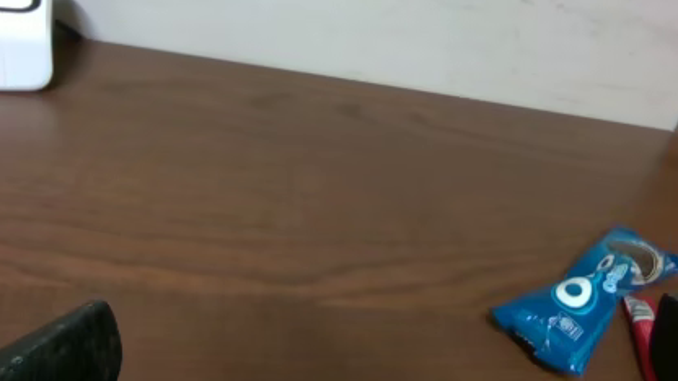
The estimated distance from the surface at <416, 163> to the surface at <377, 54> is 174 millimetres.
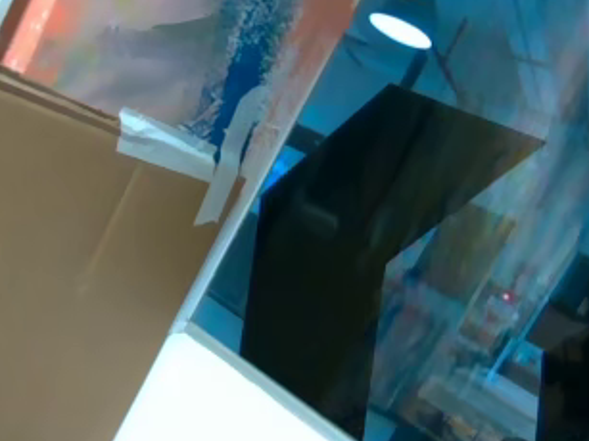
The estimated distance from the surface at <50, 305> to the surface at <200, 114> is 281 millimetres.
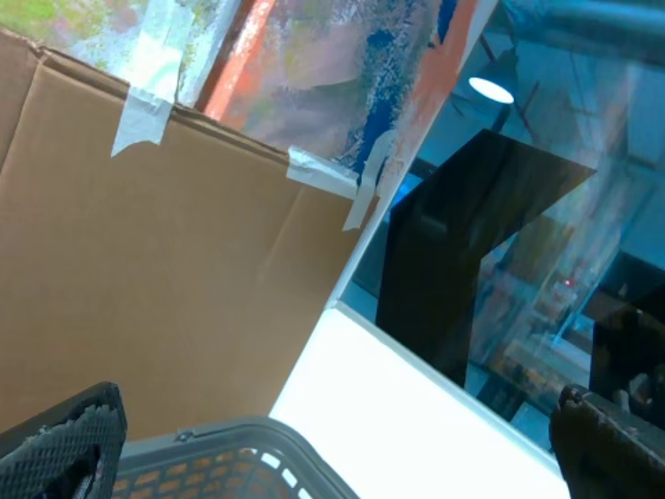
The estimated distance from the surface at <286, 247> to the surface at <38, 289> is 354 millimetres.
